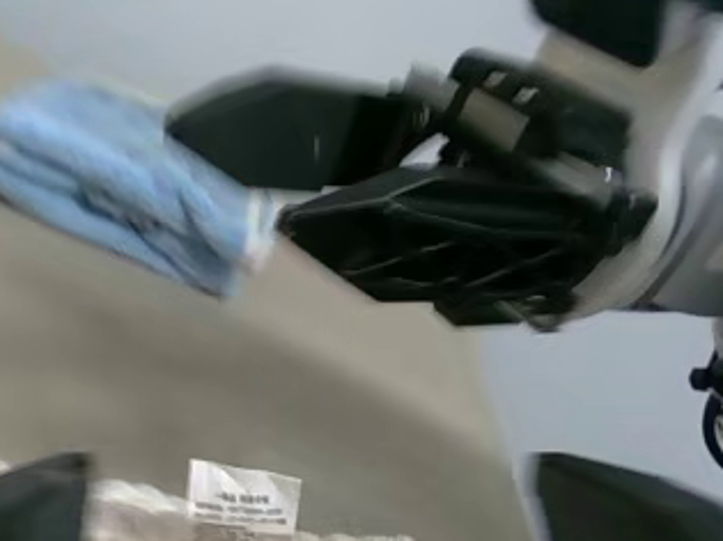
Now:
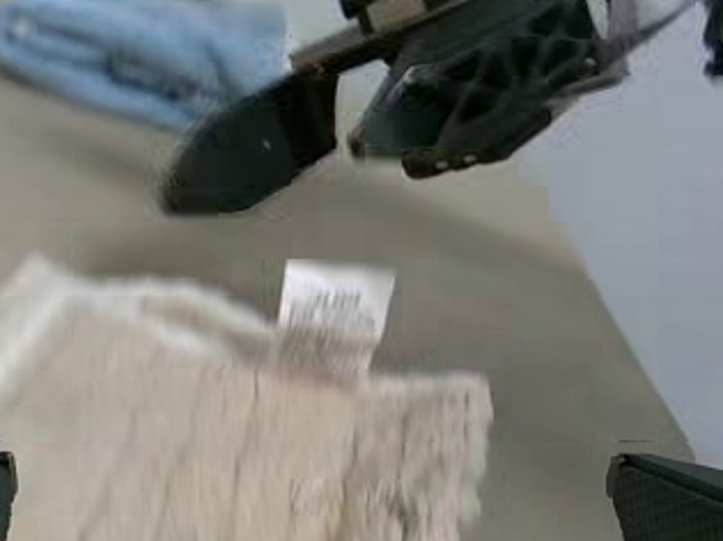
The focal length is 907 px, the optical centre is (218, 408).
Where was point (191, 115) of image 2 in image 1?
[156, 250]
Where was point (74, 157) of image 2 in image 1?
[39, 295]
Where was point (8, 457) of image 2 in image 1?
on the gripper
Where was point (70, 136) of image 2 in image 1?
[37, 267]
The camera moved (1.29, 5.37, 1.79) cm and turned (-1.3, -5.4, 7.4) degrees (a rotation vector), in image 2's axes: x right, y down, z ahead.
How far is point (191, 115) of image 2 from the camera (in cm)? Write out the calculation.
Same point in image 1: (156, 250)
Lens distortion: small
With the camera's turn undone = (156, 250) rotated by (1.3, 5.4, -7.4) degrees = (220, 233)
Shift in y = 233 − 115 = 118 px
Pixels from centre = 233 − 408 = -175 px
Depth = (focal length × move down − pixels from centre × move ahead) ÷ shift = (907 × 5.37 − (-175) × 1.79) ÷ 118 = (4870.59 − (-313.25)) ÷ 118 = 5183.84 ÷ 118 = 43.9 cm
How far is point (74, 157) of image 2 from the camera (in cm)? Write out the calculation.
Same point in image 1: (39, 295)
Lens distortion: small
With the camera's turn undone = (39, 295) rotated by (1.3, 5.4, -7.4) degrees = (112, 294)
Shift in y = 294 − 157 = 137 px
Pixels from centre = 294 − 408 = -114 px
Depth = (focal length × move down − pixels from centre × move ahead) ÷ shift = (907 × 5.37 − (-114) × 1.79) ÷ 137 = (4870.59 − (-204.06)) ÷ 137 = 5074.65 ÷ 137 = 37.0 cm
